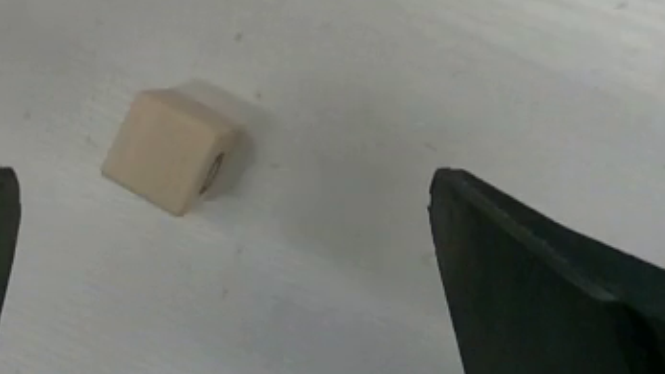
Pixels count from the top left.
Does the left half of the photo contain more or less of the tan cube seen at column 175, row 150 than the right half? more
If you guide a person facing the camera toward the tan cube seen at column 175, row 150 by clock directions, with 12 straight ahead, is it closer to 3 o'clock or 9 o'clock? 3 o'clock
